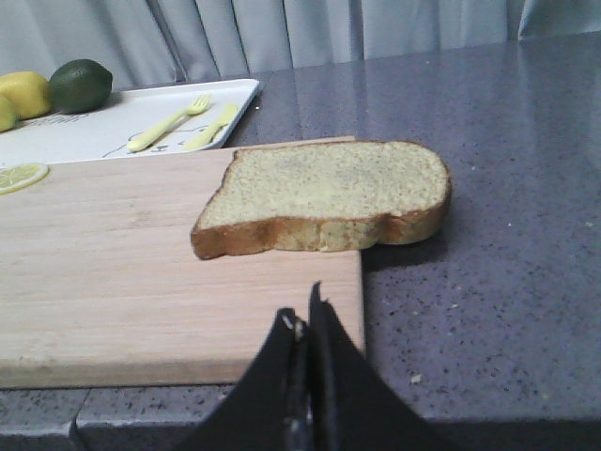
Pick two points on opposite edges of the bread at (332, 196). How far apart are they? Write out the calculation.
Real span ≈ 14.2 cm
Edge pixels: (206, 204), (451, 189)
Span in pixels = √((451 - 206)² + (204 - 189)²) = 245 px
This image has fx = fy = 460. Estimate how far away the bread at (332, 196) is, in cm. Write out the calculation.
Distance from the camera = focal length × real span / span in pixels = 460 × 14.2 / 245 = 26.7 cm
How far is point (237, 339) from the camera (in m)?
0.197
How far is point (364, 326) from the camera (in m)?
0.216
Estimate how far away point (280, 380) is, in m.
0.080
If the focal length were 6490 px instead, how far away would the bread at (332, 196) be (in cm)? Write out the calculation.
Distance from the camera = focal length × real span / span in pixels = 6490 × 14.2 / 245 = 376.2 cm
